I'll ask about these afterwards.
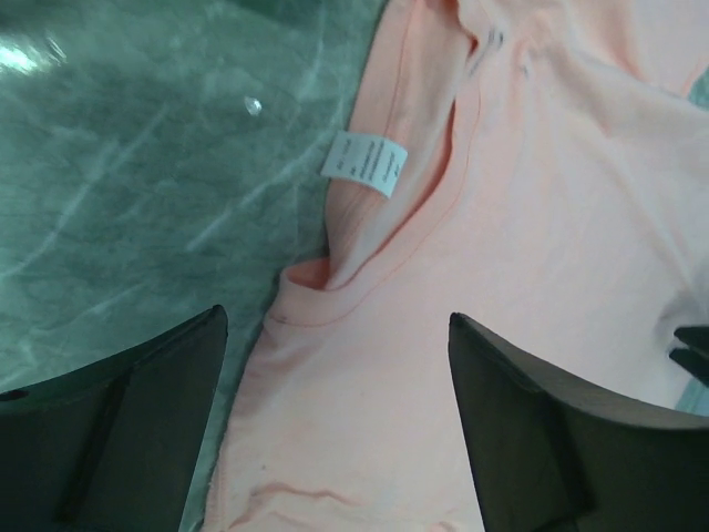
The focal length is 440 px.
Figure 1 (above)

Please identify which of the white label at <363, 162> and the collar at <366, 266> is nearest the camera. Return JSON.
{"estimate": "white label"}
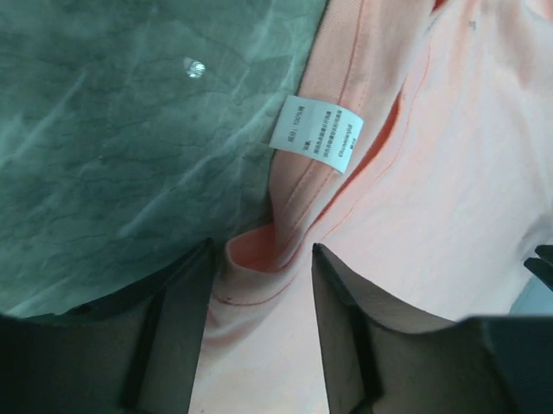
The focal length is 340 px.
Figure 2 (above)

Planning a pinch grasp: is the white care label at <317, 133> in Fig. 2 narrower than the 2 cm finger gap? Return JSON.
{"estimate": false}
